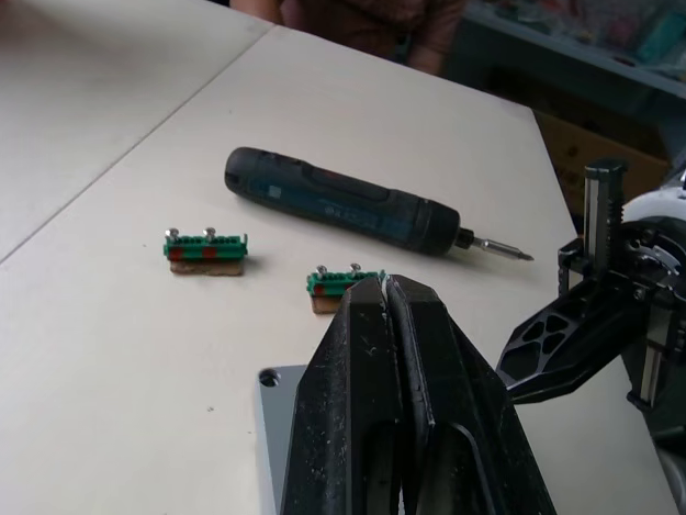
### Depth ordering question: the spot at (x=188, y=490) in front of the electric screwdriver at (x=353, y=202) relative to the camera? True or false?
true

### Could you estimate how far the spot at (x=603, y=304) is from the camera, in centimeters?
The depth is 17.1 centimeters.

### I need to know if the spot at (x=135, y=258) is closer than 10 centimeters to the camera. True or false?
false

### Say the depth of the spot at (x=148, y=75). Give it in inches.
The spot at (x=148, y=75) sits about 16.3 inches away.

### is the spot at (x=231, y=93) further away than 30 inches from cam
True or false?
false

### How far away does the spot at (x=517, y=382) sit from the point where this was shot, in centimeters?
I'd say 16.3 centimeters.

